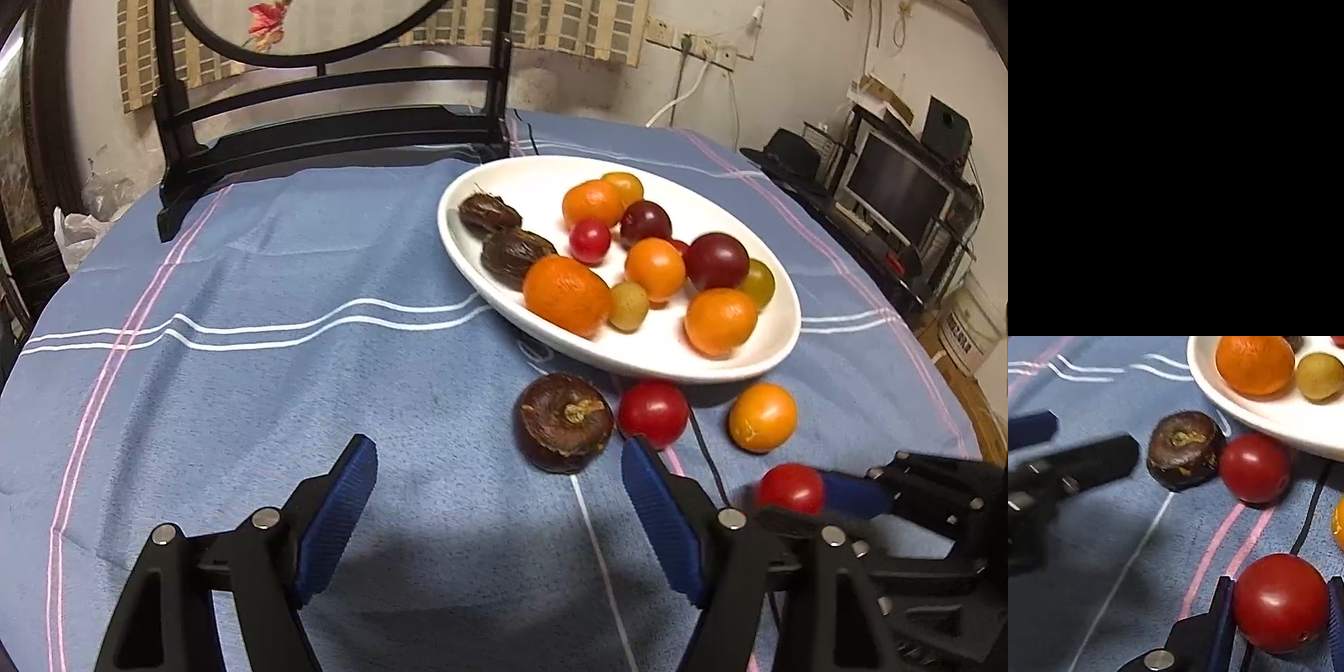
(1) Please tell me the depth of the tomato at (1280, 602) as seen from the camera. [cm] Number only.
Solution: 10.4
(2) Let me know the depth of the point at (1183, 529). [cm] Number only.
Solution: 18.0
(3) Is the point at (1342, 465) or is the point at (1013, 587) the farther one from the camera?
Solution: point at (1013, 587)
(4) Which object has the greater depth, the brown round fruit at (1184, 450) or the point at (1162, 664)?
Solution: brown round fruit at (1184, 450)
